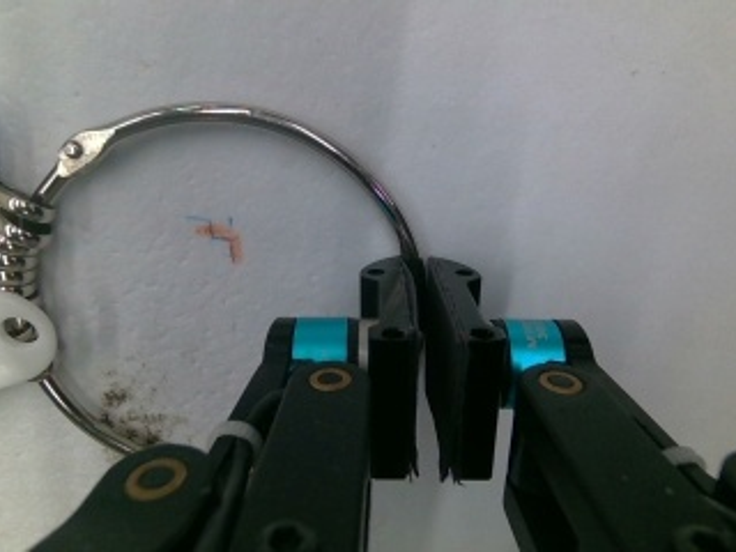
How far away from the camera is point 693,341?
11.2cm

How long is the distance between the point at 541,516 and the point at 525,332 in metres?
0.027

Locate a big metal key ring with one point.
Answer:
(226, 111)

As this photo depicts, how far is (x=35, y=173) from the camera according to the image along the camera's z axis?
0.101 metres

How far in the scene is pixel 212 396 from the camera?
0.119 meters

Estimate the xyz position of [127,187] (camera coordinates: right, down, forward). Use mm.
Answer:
(-49, -18, 102)

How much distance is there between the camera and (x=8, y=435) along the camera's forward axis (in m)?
0.125

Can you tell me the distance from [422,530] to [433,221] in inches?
3.35

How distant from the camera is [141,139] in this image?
0.098m

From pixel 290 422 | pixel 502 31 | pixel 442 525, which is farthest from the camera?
pixel 442 525

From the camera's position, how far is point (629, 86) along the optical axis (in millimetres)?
93

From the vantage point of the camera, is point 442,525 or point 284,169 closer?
point 284,169

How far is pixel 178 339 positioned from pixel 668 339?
111 mm

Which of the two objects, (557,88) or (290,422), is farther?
(557,88)

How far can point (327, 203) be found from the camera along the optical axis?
0.102 meters

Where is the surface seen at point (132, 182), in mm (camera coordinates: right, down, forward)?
(-48, -19, 101)

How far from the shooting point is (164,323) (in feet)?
0.369

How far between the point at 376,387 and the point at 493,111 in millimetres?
57
